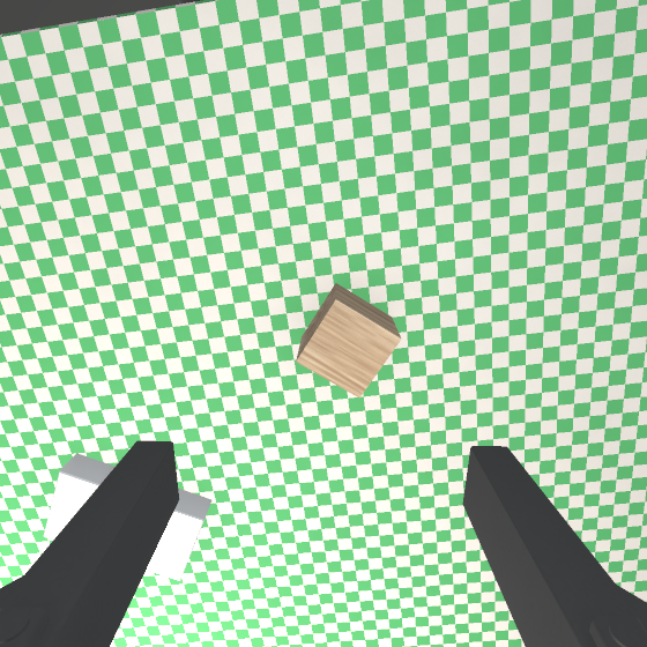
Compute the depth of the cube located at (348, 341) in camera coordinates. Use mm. 226 millimetres.
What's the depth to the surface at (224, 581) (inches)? 13.1 inches.
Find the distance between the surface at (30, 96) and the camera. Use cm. 23.2 centimetres.
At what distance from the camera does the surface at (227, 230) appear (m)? 0.251 metres.
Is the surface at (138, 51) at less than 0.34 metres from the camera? Yep.
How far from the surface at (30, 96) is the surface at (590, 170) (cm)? 31.4 centimetres.
